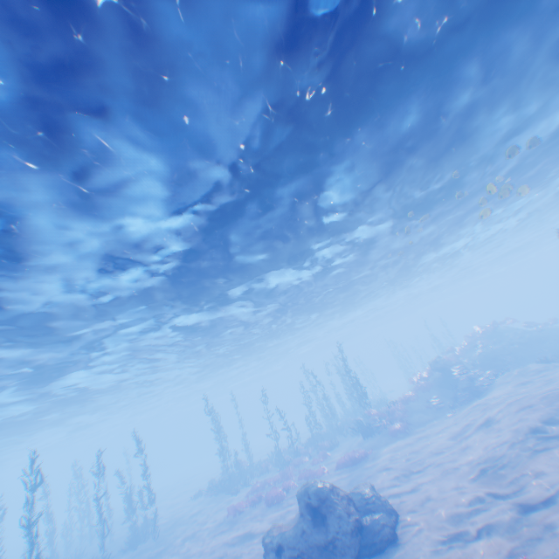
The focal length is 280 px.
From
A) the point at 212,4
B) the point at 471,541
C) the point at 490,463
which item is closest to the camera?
the point at 212,4

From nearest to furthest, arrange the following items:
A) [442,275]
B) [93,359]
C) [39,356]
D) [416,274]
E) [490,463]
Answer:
[490,463]
[39,356]
[93,359]
[416,274]
[442,275]

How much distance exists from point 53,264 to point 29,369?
12.1 meters

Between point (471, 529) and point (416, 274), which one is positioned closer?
point (471, 529)

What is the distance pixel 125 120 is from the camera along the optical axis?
676 cm

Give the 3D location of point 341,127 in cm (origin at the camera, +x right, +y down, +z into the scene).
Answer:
(208, -512, 944)

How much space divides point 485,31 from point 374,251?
1444cm

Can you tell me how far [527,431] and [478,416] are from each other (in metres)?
4.56

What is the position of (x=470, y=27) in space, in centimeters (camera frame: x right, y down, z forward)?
(542, -715, 793)

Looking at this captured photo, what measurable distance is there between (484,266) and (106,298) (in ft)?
191

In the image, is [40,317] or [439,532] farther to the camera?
[40,317]

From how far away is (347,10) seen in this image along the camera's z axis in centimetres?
641

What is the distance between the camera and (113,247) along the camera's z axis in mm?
10492

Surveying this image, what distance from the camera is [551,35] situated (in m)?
9.26

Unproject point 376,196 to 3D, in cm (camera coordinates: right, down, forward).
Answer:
(493, -426, 1427)

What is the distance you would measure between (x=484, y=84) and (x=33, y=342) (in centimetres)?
2319

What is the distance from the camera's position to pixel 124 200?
8797 mm

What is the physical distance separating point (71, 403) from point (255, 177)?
31860 mm

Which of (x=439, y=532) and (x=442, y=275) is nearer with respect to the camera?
(x=439, y=532)

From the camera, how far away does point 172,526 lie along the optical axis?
21.9m

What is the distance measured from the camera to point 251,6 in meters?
5.72

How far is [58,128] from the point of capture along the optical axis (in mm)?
6383

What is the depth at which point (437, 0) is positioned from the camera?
696 centimetres
